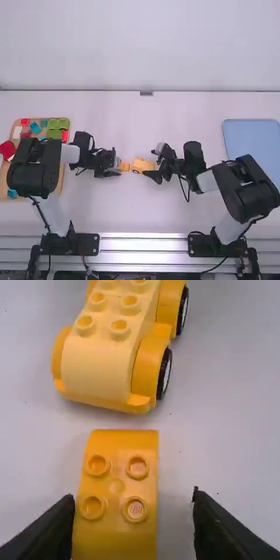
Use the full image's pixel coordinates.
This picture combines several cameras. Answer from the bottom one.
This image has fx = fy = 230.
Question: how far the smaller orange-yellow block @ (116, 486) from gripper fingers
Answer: 13 mm.

